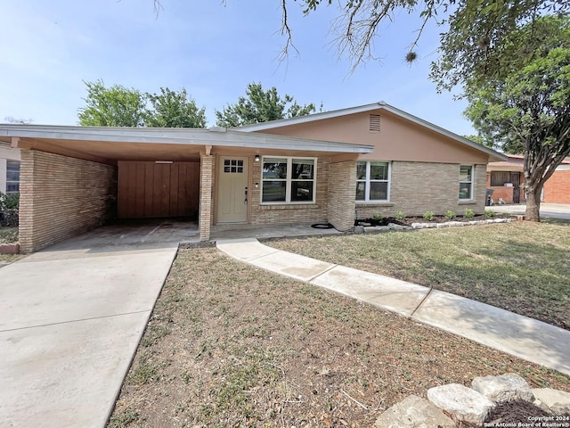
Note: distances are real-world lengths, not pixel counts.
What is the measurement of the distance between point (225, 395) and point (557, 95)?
40.6ft

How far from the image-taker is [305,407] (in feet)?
6.53

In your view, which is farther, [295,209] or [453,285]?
[295,209]

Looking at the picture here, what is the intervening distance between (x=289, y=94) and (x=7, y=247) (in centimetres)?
2320

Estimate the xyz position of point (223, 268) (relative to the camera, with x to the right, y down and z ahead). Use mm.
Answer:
(-1184, 1048, 5094)

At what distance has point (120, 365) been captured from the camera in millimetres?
2387

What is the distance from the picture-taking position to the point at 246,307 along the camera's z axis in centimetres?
357

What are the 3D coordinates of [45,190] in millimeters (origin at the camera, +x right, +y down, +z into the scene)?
(-5733, -566, 6383)

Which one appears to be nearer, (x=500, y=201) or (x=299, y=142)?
(x=299, y=142)

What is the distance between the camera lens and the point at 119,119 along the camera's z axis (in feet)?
91.6

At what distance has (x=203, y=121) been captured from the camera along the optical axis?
93.3 feet

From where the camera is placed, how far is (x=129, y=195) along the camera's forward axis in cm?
1166

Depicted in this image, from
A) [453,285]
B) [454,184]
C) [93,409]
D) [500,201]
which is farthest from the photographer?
[500,201]

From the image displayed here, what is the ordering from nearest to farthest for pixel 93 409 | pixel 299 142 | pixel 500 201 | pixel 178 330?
pixel 93 409 → pixel 178 330 → pixel 299 142 → pixel 500 201

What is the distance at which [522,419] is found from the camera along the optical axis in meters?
1.81

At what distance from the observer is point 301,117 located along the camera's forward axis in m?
9.19

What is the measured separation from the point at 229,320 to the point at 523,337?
10.9ft

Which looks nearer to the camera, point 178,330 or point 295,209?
point 178,330

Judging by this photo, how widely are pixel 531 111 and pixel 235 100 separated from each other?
21323mm

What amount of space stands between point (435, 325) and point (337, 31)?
15.9 feet

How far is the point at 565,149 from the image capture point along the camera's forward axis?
402 inches

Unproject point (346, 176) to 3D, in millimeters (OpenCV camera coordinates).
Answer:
(2016, -1251, 8797)

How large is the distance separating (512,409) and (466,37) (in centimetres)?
554
